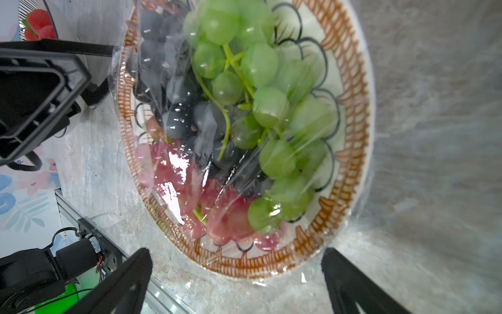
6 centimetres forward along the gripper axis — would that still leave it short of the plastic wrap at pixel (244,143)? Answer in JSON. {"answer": false}
